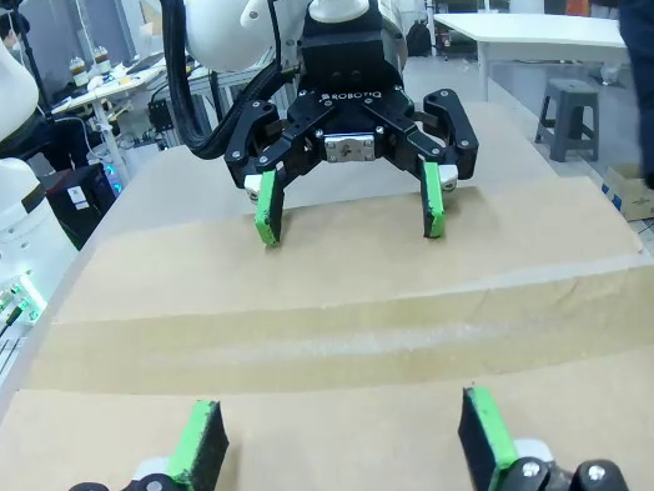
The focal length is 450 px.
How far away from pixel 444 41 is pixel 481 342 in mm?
4819

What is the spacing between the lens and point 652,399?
0.12 metres

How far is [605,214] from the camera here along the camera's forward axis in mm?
233

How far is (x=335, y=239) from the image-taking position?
0.822ft

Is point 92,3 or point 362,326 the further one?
point 92,3

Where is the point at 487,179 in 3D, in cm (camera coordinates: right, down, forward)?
(18.4, -7.8, 49.3)

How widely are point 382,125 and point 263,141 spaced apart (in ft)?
0.25

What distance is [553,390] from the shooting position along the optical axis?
138 mm

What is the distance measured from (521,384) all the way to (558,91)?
7.730 feet

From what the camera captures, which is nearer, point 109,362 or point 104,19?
point 109,362

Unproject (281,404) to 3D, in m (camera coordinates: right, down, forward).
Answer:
(-0.017, 0.060, 0.164)

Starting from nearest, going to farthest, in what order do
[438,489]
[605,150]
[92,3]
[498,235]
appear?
[438,489]
[498,235]
[605,150]
[92,3]

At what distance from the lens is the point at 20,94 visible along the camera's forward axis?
21.76 inches

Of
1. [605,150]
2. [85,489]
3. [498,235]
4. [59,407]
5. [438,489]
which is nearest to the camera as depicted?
[85,489]

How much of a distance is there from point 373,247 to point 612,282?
0.13m

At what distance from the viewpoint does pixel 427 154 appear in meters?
0.24

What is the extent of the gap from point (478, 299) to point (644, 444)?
0.10 meters

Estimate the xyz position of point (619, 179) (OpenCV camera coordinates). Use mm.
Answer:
(1283, -311, 1678)

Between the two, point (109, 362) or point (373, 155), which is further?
point (373, 155)

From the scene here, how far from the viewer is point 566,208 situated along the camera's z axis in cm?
24.3

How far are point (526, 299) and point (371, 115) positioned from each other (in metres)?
0.14

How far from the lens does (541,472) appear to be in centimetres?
8.6

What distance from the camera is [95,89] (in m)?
1.93
